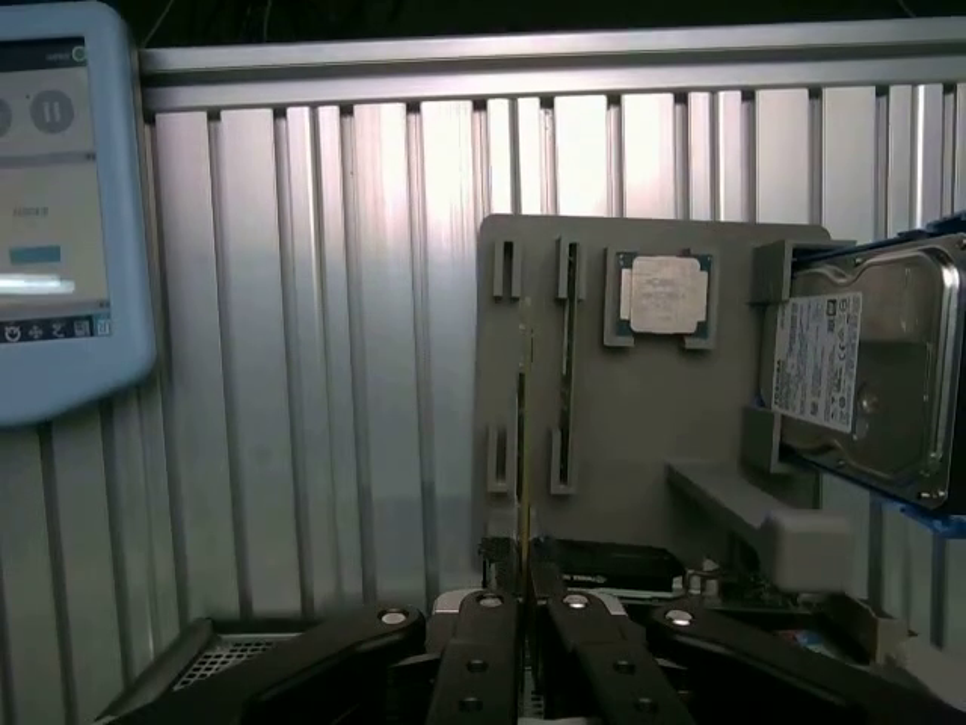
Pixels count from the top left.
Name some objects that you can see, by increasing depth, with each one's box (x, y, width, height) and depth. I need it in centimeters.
1. silver hard drive: [761, 234, 205, 278], 25.1 cm
2. blue tablet device: [0, 2, 155, 424], 32.8 cm
3. gray plastic holder: [474, 214, 355, 348], 35.3 cm

